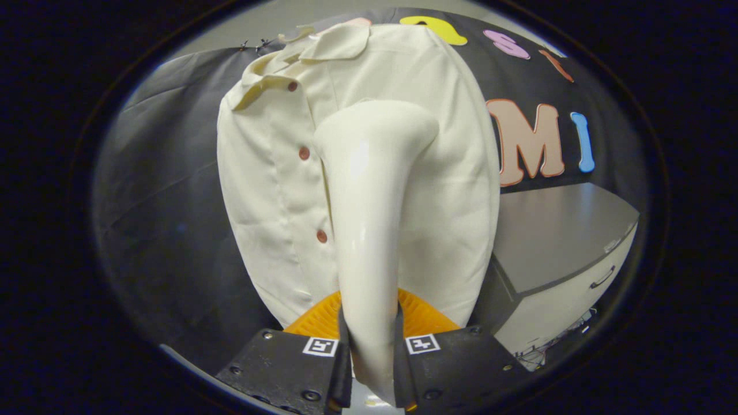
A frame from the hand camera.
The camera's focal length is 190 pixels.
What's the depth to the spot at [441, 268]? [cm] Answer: The depth is 17.4 cm.
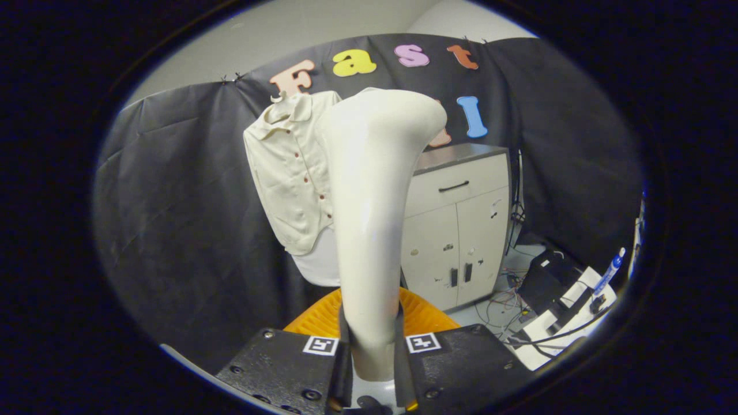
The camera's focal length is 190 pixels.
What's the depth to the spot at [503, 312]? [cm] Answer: The depth is 88.0 cm.
